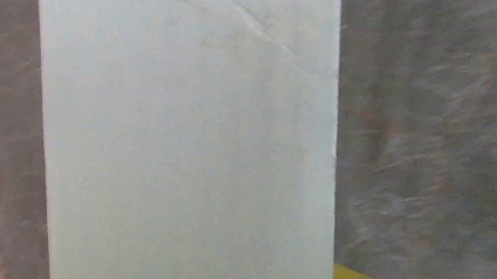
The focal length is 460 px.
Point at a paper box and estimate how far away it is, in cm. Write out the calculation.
Position in the image: (190, 105)
Edges: (45, 131), (336, 131)
Apparent size = 336 − 45 = 291 px
Physical size ≈ 4.0 cm
Depth = focal length × physical size / apparent size = 460 × 4.0 / 291 = 6.3 cm
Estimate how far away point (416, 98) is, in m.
0.142
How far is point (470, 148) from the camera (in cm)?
13.7
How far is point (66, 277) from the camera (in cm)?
6.7
